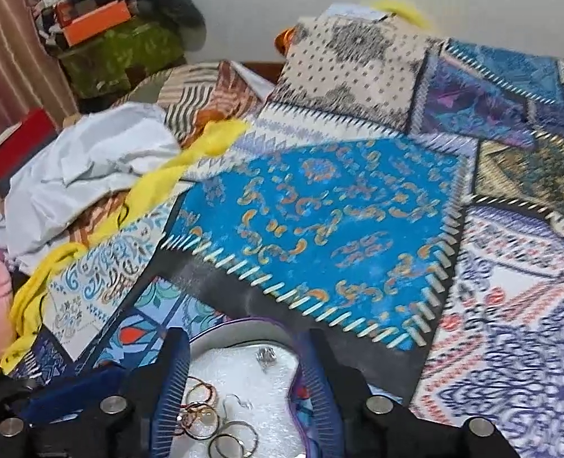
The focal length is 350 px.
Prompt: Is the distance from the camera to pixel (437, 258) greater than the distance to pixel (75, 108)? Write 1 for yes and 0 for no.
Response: 0

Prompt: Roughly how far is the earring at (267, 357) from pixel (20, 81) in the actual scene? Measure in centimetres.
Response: 178.0

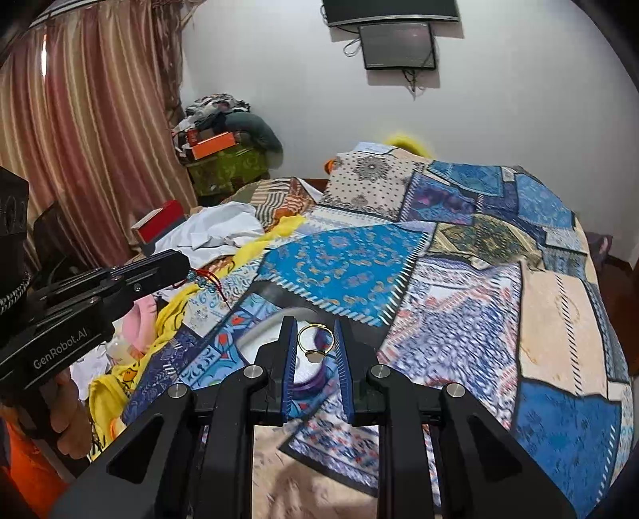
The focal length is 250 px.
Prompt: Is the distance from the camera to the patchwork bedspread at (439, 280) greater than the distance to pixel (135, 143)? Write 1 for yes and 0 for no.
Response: 0

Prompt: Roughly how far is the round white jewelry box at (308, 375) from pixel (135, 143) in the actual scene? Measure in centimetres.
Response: 192.4

